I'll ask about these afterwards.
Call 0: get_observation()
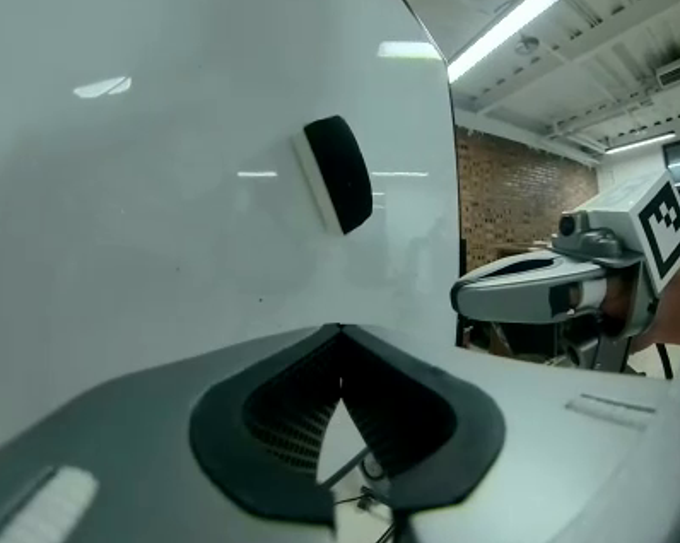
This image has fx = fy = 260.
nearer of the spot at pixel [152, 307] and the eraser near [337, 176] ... The spot at pixel [152, 307].
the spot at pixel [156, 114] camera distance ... 130 mm.
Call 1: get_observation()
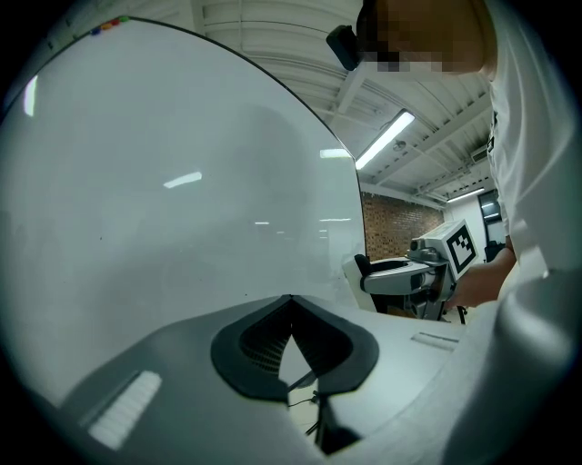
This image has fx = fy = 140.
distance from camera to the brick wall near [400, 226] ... 2857 mm.
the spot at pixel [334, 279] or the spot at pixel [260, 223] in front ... The spot at pixel [260, 223].
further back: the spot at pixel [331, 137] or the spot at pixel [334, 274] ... The spot at pixel [331, 137].
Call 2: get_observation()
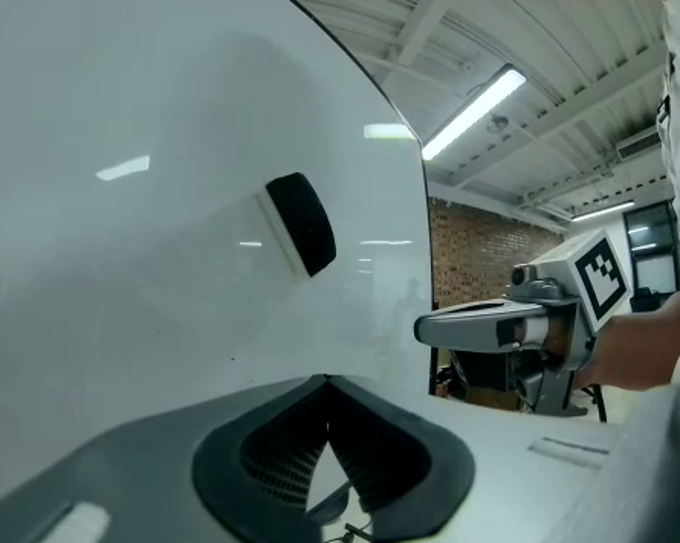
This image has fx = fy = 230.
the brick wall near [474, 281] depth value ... 2996 mm.
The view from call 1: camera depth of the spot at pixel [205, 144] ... 183 mm.
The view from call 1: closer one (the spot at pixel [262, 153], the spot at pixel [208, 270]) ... The spot at pixel [208, 270].
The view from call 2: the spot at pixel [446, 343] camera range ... 175 mm.
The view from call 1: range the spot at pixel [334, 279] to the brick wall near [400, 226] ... 3550 mm.
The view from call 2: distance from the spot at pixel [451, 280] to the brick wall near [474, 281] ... 445 mm.
